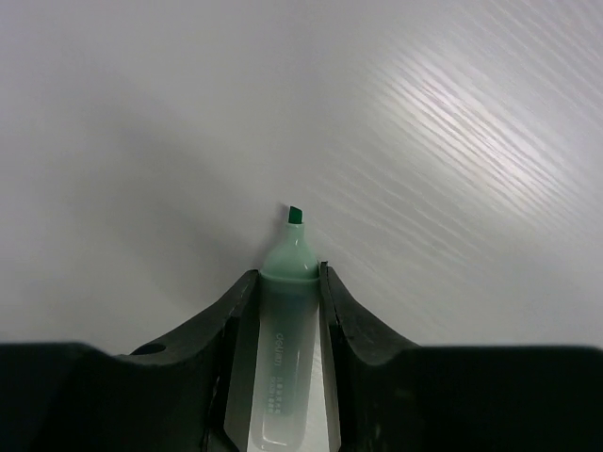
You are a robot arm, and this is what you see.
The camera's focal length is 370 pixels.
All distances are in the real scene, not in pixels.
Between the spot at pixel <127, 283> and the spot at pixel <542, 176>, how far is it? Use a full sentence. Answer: Measured in 3D, the distance from the spot at pixel <542, 176> to the spot at pixel <127, 283> is 170 mm.
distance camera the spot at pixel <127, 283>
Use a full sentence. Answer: The z-distance from the camera to the spot at pixel <127, 283> is 149 mm.
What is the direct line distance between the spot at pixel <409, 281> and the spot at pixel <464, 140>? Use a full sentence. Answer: Taking depth into account, the spot at pixel <409, 281> and the spot at pixel <464, 140> are 59 mm apart.
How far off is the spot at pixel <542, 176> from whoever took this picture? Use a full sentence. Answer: The spot at pixel <542, 176> is at a depth of 145 mm.
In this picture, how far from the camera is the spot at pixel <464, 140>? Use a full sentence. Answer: The spot at pixel <464, 140> sits 141 mm from the camera.
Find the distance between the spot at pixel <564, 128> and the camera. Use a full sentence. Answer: The spot at pixel <564, 128> appears at a camera distance of 141 mm.
